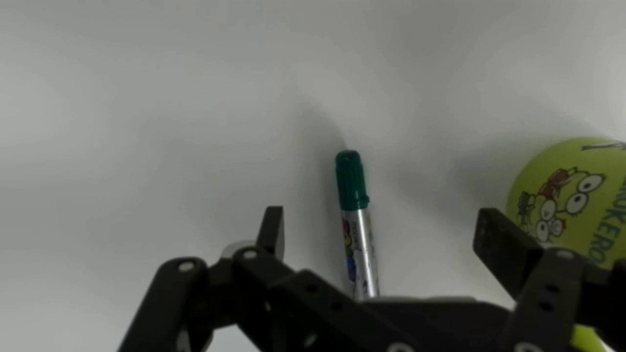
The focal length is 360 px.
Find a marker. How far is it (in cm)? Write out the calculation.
Pixel: (348, 166)
Endpoints: (343, 226), (370, 223)
Apparent size = √((370 - 343)² + (226 - 223)²) = 27 px
Physical size ≈ 1.6 cm
Distance from the camera = focal length × physical size / apparent size = 360 × 1.6 / 27 = 21.3 cm
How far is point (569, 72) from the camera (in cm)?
19.8
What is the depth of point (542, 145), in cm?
20.9
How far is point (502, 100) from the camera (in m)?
0.204
